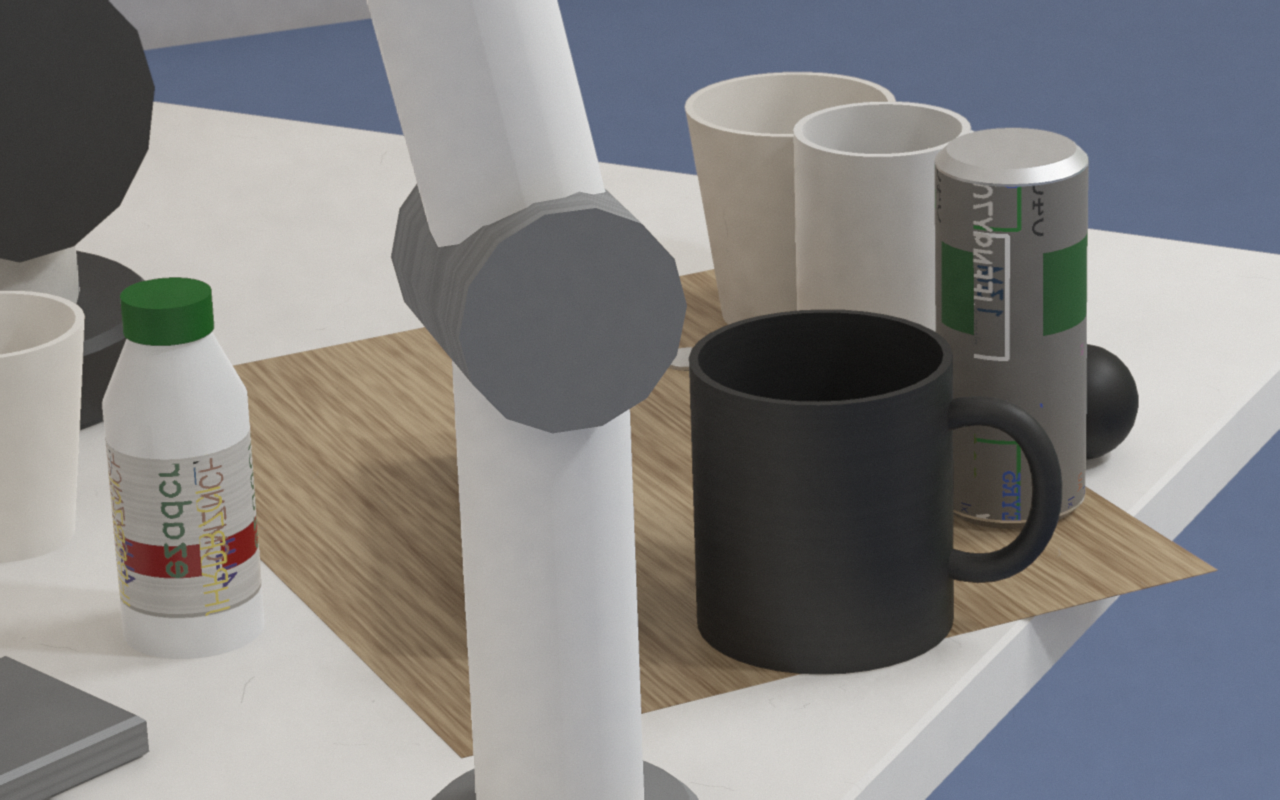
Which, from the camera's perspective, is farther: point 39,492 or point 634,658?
point 39,492

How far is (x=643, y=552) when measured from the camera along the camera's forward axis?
1394 mm

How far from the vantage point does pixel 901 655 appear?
4.275 ft

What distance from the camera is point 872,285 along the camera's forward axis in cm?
149.1

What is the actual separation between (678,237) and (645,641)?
0.404 m

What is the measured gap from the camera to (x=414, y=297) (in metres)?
1.090

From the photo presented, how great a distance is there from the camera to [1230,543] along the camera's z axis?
346.4cm

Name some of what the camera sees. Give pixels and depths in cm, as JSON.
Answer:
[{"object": "mug", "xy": [839, 490], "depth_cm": 127.4}, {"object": "can", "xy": [1014, 308], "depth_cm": 136.6}]

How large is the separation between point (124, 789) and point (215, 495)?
0.115 m

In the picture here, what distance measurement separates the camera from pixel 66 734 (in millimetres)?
1243

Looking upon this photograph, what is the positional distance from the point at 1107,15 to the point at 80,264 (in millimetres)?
3502

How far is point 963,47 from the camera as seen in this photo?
4.863m

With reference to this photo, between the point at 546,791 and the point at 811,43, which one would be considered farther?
the point at 811,43

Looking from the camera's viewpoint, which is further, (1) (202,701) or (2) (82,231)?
(2) (82,231)

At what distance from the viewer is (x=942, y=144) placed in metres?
1.525

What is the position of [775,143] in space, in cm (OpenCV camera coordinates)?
(5.3, -10.0, 154.0)

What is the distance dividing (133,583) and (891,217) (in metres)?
0.333

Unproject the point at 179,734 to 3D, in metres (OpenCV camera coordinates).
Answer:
(-0.148, 0.107, 1.274)
